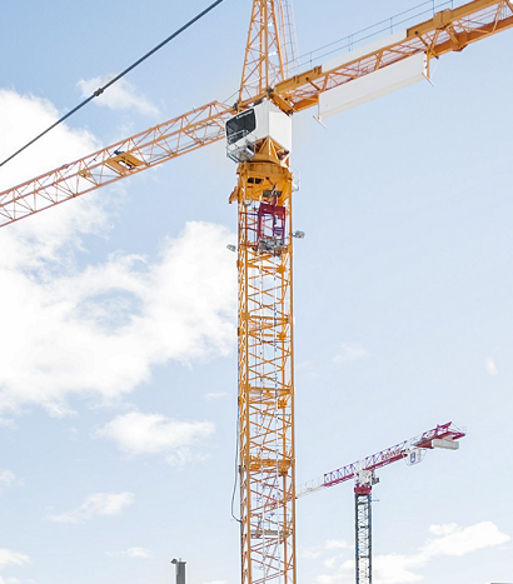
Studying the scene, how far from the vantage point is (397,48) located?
148ft

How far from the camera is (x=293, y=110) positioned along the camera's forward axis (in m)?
49.8

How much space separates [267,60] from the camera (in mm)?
50446

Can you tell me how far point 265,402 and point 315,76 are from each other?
47.1 ft

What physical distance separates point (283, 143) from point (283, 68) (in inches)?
168

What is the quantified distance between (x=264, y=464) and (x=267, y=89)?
55.1 feet

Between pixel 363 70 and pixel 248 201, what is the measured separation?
7642 millimetres

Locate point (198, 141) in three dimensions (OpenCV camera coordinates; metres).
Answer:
(-2.85, -7.35, 52.96)

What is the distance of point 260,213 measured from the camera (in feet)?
160

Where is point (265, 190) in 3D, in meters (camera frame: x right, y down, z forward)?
(0.41, -4.48, 47.97)

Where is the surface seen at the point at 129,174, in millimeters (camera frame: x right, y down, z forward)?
(-6502, -6029, 55235)

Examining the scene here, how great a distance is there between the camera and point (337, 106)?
46942 mm

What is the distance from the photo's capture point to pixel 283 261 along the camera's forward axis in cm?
4838

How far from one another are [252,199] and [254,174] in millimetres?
1345

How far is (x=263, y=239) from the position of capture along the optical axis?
158 ft

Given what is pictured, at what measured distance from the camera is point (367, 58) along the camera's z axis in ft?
149

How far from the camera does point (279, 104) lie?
49.4m
